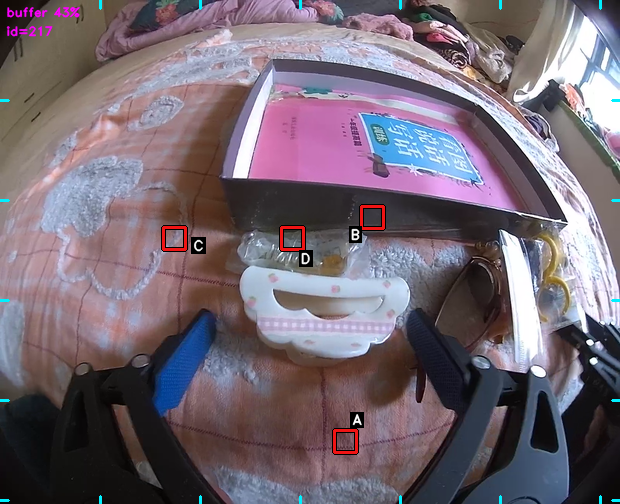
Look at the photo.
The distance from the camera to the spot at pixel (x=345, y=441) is 8 centimetres.
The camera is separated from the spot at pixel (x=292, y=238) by 12 centimetres.
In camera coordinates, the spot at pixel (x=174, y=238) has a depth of 13 centimetres.
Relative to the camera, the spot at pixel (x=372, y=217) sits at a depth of 12 centimetres.
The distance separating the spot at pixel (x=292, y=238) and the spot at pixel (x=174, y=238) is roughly 7 centimetres.
